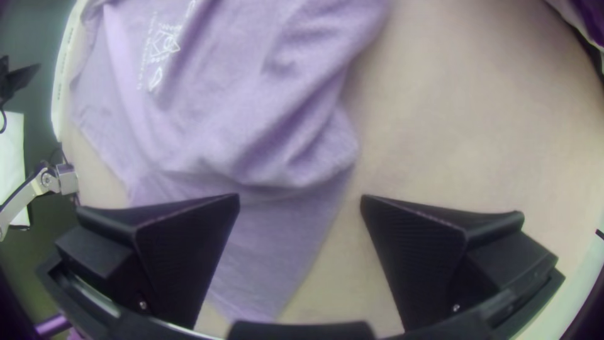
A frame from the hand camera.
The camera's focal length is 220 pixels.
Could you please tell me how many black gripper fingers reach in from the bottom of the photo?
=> There are two black gripper fingers.
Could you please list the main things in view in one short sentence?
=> In view are a lavender cloth with white printing, a pale beige surface, a black two-fingered gripper and a metallic device at the left edge.
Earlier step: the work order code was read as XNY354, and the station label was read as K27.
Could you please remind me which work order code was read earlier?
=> The work order code read earlier was XNY354.
How far from the camera would you say the cloth at (252,245) is in millimeters?
=> around 139 mm
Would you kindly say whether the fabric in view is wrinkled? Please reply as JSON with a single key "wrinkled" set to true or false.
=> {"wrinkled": true}
